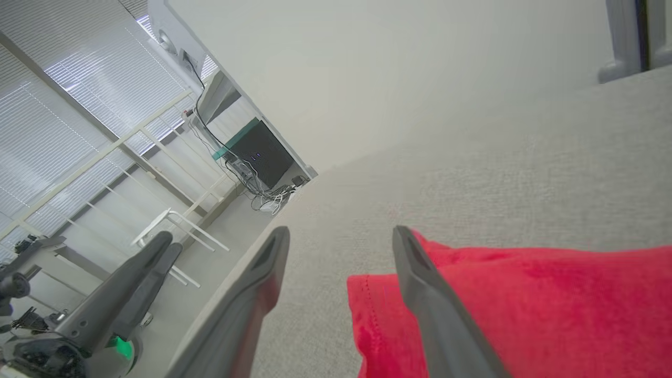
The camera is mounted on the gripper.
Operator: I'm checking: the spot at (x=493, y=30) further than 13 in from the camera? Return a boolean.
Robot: True
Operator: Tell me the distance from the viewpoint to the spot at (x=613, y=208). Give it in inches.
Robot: 5.4 in.
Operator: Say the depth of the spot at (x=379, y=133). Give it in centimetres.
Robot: 76.2 cm.
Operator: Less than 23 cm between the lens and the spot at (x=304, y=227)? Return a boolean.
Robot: False
